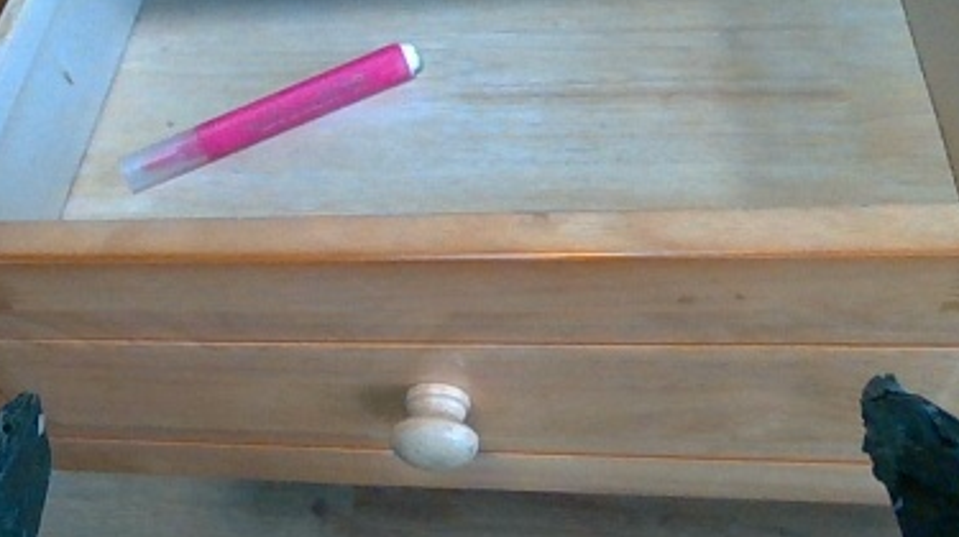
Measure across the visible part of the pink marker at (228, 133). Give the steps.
Physical size ≈ 12.9 cm
Endpoints: (127, 176), (417, 55)
Size in the image = √((417 - 127)² + (176 - 55)²) = 314 px
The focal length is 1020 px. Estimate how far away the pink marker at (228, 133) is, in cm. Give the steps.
Distance from the camera = focal length · physical size / size in the image = 1020 · 12.9 / 314 = 41.9 cm
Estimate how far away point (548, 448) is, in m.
0.320
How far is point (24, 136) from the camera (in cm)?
39.0
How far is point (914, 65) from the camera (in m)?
0.382
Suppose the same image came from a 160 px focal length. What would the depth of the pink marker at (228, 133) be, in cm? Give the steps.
Distance from the camera = focal length · physical size / size in the image = 160 · 12.9 / 314 = 6.6 cm
